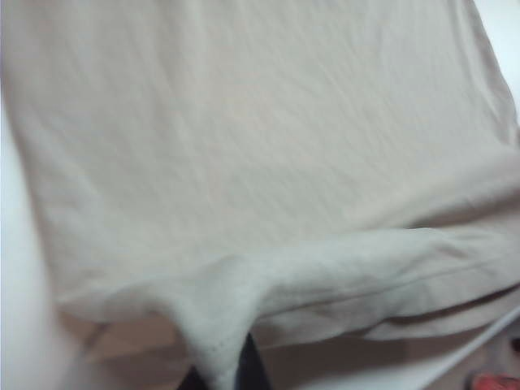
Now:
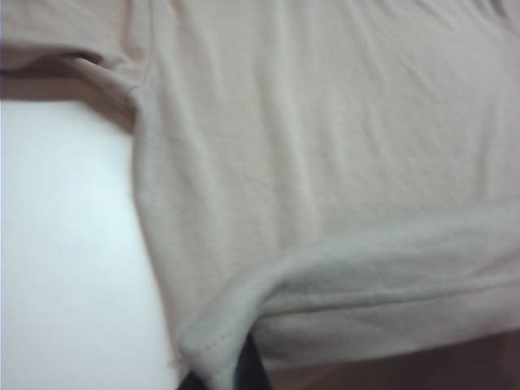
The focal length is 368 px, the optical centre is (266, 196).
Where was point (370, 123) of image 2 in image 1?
out of view
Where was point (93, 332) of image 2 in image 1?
out of view
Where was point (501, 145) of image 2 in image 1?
[402, 22]
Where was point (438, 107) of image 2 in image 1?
out of view
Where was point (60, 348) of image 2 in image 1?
out of view
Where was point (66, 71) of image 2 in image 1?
out of view
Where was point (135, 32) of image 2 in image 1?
out of view
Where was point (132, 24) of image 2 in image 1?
out of view
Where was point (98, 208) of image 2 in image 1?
out of view
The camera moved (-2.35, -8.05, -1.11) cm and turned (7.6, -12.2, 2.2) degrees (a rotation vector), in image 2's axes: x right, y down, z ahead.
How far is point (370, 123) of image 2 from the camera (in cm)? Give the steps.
Match in image 1: out of view, so can't triangulate
Depth: about 31.3 cm
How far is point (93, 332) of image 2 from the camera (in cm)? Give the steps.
Match in image 1: out of view, so can't triangulate
Depth: about 19.6 cm
